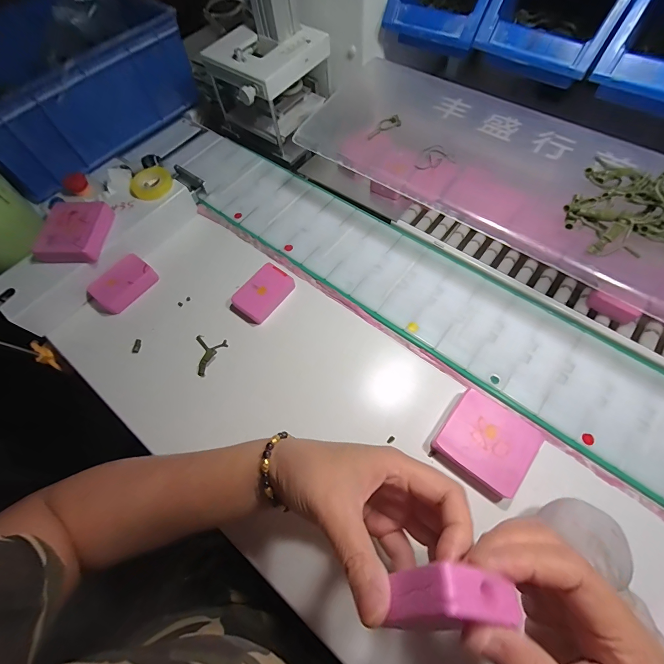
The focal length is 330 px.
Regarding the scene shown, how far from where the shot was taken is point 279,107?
51.4cm

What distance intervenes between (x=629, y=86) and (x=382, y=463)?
424mm

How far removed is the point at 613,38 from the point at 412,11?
219 mm

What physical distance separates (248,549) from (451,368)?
26.1cm

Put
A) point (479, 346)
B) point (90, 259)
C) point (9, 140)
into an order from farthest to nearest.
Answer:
point (9, 140)
point (90, 259)
point (479, 346)

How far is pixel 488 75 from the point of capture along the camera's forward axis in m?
0.56

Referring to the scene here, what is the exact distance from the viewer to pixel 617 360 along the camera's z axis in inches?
13.45

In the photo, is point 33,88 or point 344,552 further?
point 33,88

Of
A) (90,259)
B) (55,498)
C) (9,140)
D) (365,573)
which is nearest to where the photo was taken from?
(365,573)

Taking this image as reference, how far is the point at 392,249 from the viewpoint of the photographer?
1.379 feet

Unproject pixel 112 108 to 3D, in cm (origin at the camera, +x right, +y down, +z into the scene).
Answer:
(-35.4, -36.0, 53.8)

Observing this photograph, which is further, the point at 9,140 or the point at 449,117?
the point at 9,140

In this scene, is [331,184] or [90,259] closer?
[90,259]

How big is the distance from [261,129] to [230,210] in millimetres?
150

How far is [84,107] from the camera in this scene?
0.50 meters

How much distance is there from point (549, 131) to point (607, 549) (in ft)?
1.26

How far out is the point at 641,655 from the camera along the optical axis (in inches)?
5.56

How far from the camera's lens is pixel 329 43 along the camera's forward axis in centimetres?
46.4

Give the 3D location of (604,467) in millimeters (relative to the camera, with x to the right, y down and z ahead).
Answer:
(254, 126, 310)

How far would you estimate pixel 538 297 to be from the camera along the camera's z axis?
383 millimetres

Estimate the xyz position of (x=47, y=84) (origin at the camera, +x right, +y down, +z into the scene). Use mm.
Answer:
(-384, -334, 450)

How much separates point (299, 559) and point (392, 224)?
39.3cm

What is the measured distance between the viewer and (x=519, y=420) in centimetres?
31.2
